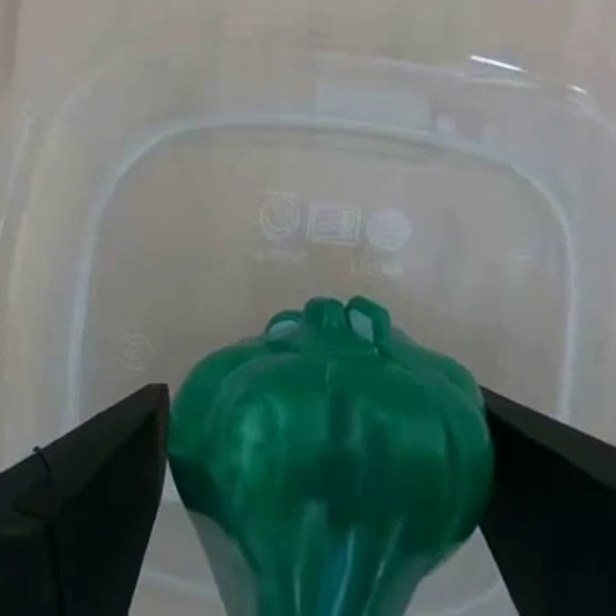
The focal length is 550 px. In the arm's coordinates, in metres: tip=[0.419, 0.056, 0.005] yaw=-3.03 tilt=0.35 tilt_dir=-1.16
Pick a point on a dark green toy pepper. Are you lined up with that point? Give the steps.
Dark green toy pepper: pixel (329, 444)
Where the gripper would land: (307, 404)
Gap right in the picture: about 0.004 m
Gap up in the picture: about 0.002 m
Picture right, in the arm's axes = (cos(yaw), sin(yaw)) = (cos(-3.03), sin(-3.03)) = (-0.994, -0.111)
Picture up, in the arm's axes = (-sin(yaw), cos(yaw)) = (0.111, -0.994)
Move = gap right * picture right + gap up * picture up = 0.004 * (-0.994, -0.111) + 0.002 * (0.111, -0.994) = (-0.004, -0.002) m
Goal = tip + move = (0.419, 0.056) + (-0.004, -0.002) = (0.415, 0.054) m
Length of the move = sqrt((-0.004)^2 + (-0.002)^2) = 0.004 m
Lined up (within 0.02 m)? 0.004 < 0.02, so yes
